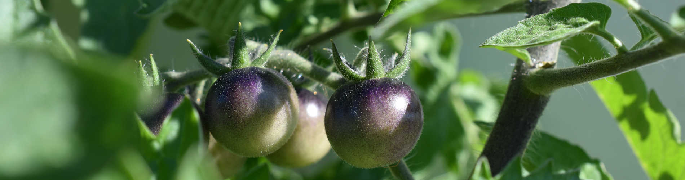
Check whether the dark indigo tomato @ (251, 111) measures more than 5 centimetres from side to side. No
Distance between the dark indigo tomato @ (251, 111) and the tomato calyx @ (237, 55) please 2.3 centimetres
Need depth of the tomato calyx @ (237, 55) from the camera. 23.8 centimetres
